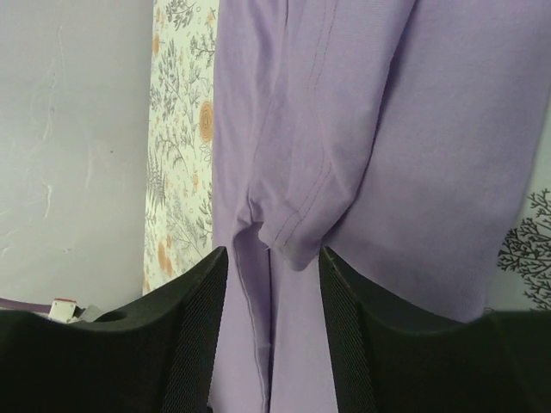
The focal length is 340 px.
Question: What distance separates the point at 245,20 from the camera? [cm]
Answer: The point at 245,20 sits about 21.8 centimetres away.

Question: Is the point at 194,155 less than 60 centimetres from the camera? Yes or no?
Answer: yes

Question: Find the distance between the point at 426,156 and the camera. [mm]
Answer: Maybe 131 millimetres.

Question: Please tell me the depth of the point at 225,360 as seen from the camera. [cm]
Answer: I'd say 29.5 centimetres.

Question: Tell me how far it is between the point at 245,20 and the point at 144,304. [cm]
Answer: 19.8 centimetres or so.

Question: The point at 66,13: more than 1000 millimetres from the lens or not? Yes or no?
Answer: no

